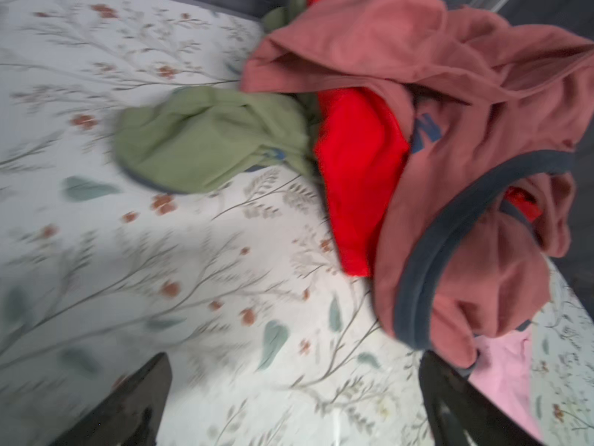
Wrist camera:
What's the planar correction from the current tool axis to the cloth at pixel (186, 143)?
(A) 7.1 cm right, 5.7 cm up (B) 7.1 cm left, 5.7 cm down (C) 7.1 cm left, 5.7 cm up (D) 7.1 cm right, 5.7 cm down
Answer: (C)
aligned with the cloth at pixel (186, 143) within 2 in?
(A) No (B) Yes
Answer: (A)
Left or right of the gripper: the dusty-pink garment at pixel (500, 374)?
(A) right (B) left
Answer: (A)
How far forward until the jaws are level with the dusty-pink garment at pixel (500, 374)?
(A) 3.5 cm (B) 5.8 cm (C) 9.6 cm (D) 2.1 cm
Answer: (C)
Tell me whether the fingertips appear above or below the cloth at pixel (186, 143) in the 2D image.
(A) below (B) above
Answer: (A)
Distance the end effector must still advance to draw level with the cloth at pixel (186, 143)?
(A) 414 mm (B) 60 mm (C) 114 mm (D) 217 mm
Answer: (C)
